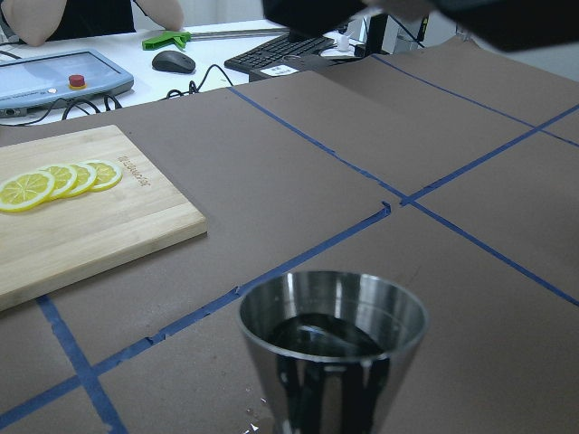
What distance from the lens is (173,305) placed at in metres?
0.359

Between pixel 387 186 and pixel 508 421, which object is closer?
pixel 508 421

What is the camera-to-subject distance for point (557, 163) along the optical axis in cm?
65.7

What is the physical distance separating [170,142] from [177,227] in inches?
8.02

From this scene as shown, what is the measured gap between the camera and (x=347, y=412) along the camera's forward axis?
103 millimetres

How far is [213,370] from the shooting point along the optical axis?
1.035 ft

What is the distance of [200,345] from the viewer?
330mm

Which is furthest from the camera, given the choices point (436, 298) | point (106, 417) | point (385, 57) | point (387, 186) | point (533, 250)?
point (385, 57)

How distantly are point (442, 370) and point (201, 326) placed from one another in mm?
198

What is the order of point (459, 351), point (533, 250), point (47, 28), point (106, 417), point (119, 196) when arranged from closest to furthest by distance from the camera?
point (106, 417), point (459, 351), point (119, 196), point (533, 250), point (47, 28)

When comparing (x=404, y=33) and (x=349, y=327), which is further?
(x=404, y=33)

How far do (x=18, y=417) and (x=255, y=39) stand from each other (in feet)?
4.129

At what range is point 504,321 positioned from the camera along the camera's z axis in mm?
385

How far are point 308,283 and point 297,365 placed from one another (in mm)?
40

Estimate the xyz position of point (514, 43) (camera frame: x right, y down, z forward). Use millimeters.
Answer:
(64, -50, 120)

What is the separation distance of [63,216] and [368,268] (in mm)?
302

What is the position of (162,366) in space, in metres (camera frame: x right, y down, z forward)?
(-0.095, 0.110, 0.313)

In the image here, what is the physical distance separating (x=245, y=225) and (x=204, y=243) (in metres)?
0.051

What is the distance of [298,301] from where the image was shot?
135 millimetres

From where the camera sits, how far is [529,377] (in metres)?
0.340

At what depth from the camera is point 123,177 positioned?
46.7 centimetres

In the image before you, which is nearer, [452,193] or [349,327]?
[349,327]

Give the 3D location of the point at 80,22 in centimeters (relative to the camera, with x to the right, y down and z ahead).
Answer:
(-58.6, -55.1, 117.0)
